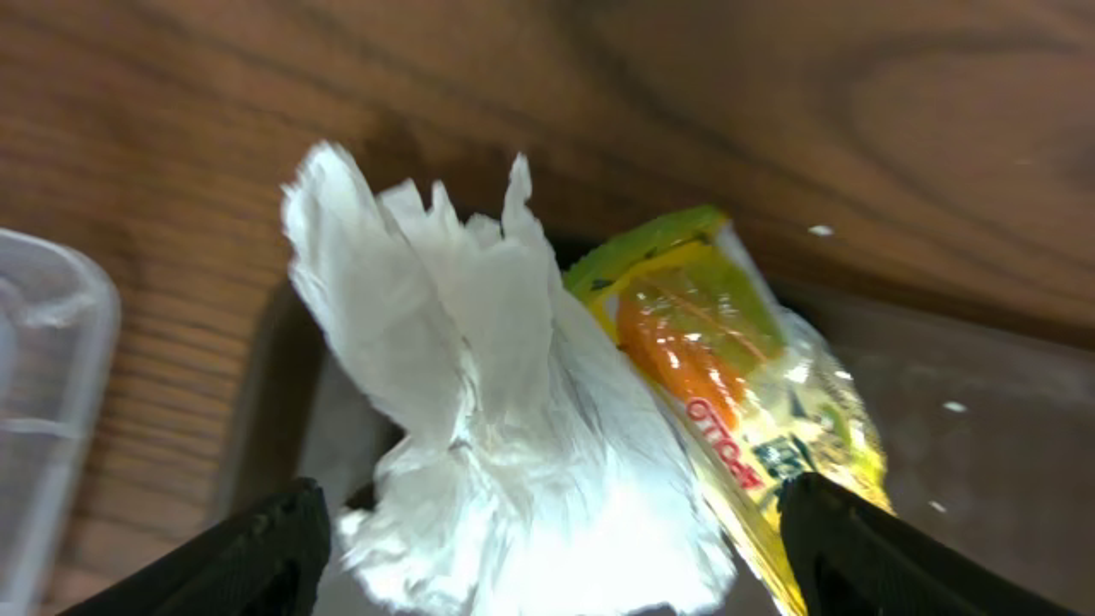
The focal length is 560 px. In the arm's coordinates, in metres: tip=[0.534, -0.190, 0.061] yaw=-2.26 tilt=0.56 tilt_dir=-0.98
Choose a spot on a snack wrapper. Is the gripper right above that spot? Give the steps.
Snack wrapper: at (743, 373)
Spot straight below the gripper: (520, 463)
Offset right in the image ≈ 0.061 m
Offset up in the image ≈ 0.020 m
Image right, in the arm's axes = (cos(yaw), sin(yaw)) = (cos(-2.26), sin(-2.26)) = (-0.636, -0.772)
Image up, in the arm's axes = (-sin(yaw), cos(yaw)) = (0.772, -0.636)
Move = offset right × image right + offset up × image up = 0.061 × (-0.636, -0.772) + 0.020 × (0.772, -0.636) = (-0.023, -0.060) m
New position = tip + move = (0.534, -0.190) + (-0.023, -0.060) = (0.511, -0.250) m
Distance to move = √((-0.023)² + (-0.060)²) = 0.064 m
Lined up (within 0.02 m)? 0.064 ≥ 0.02, so no
